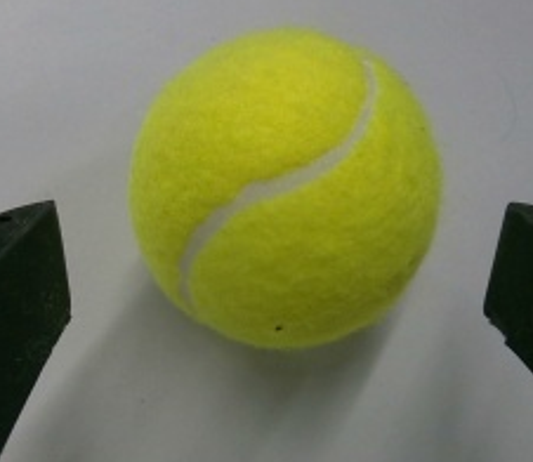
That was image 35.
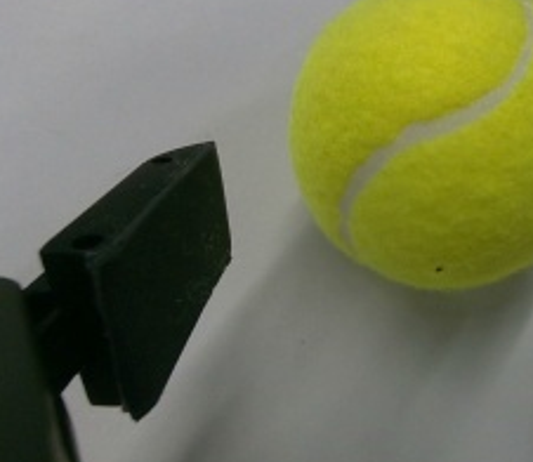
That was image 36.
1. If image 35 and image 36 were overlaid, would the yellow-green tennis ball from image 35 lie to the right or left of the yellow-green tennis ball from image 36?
Left
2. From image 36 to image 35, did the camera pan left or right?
Right
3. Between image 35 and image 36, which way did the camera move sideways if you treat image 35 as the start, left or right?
Left
